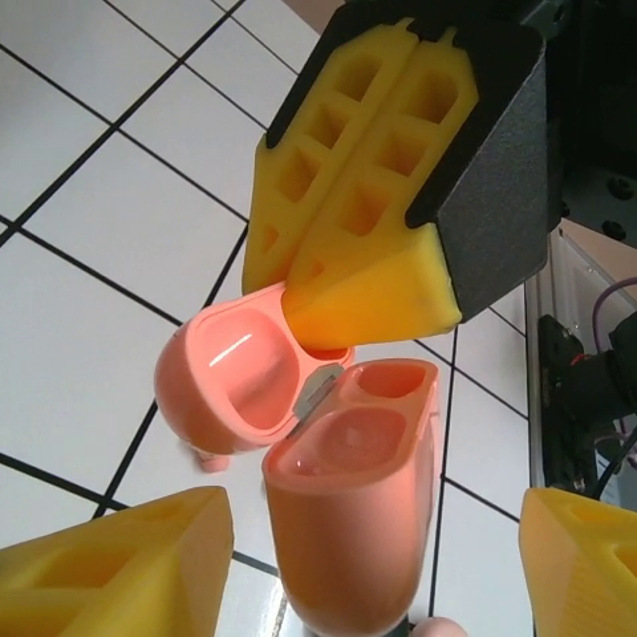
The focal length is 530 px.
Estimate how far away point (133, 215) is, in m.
0.30
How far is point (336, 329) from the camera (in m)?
0.10
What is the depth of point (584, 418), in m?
0.49
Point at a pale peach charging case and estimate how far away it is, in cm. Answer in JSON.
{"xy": [349, 474], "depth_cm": 6.9}
